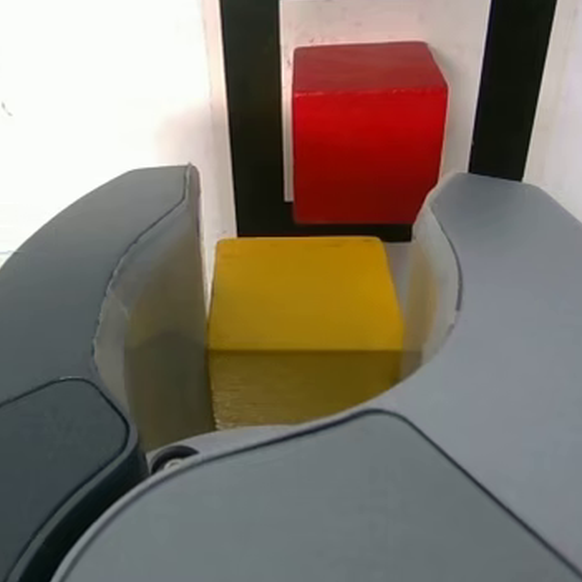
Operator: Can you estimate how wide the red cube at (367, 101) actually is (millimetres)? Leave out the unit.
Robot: 39
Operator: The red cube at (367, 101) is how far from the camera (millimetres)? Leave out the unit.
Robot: 168
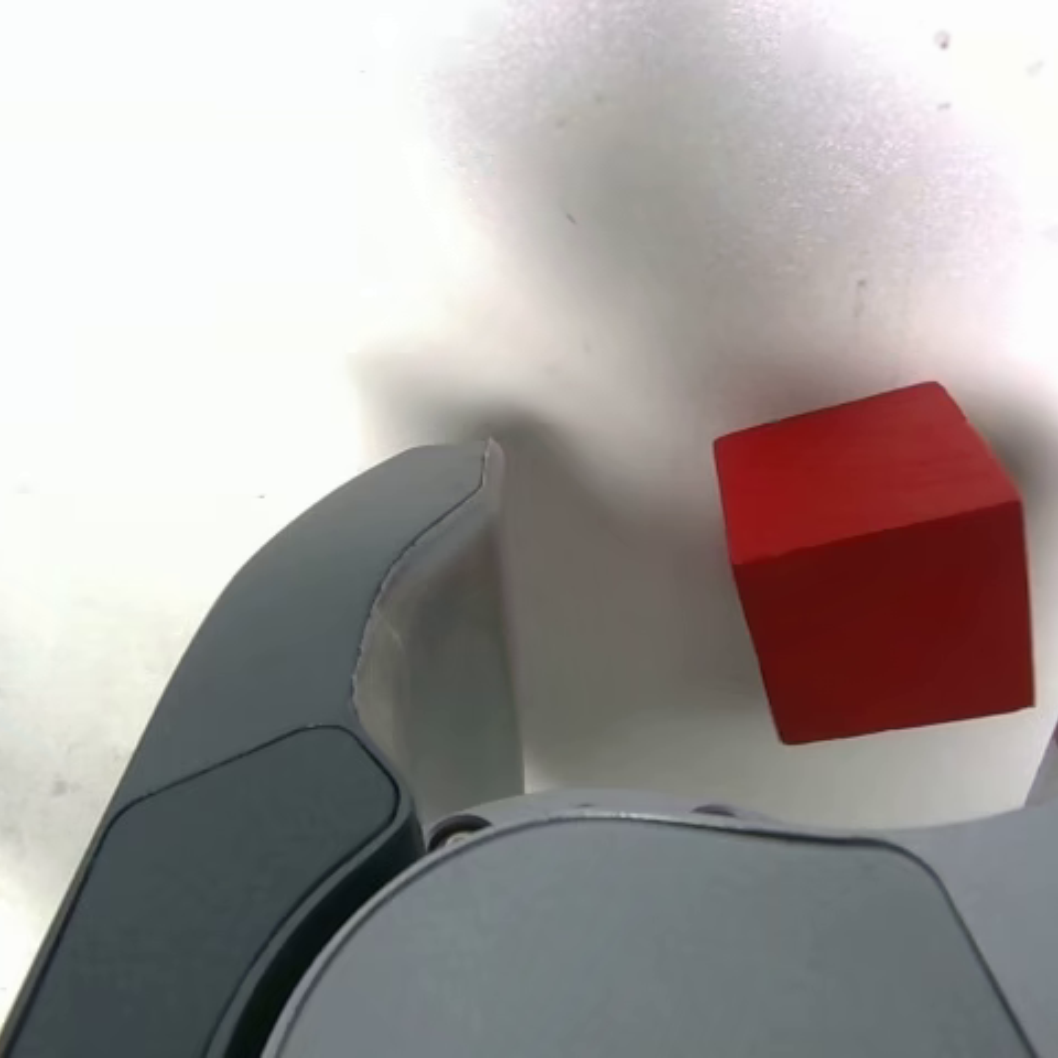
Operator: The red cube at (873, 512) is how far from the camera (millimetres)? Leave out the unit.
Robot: 125
